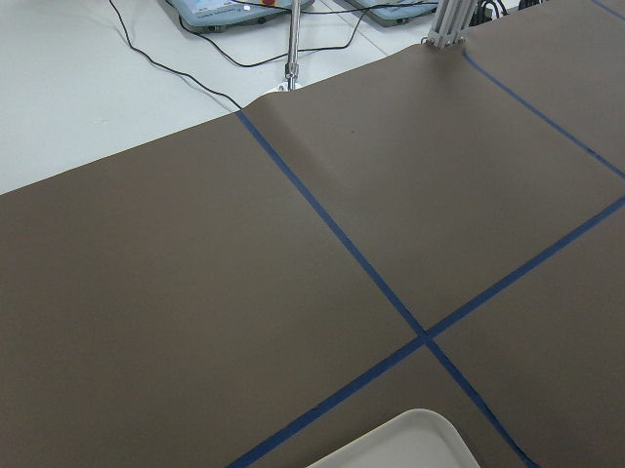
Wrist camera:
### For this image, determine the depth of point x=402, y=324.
I'd estimate 47.1cm.

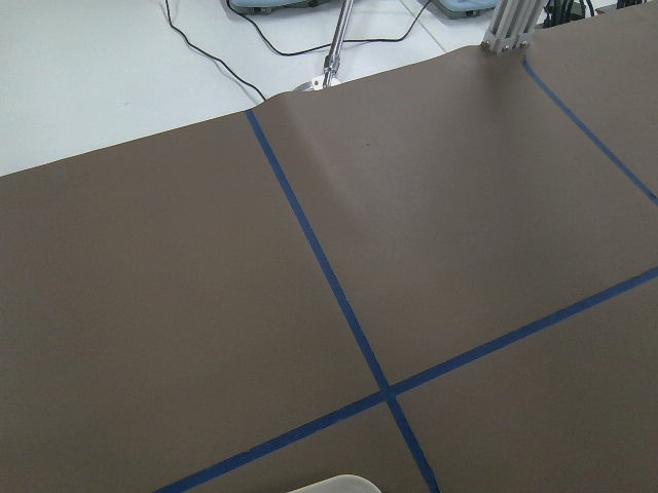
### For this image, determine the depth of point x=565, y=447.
I'd estimate 41.8cm.

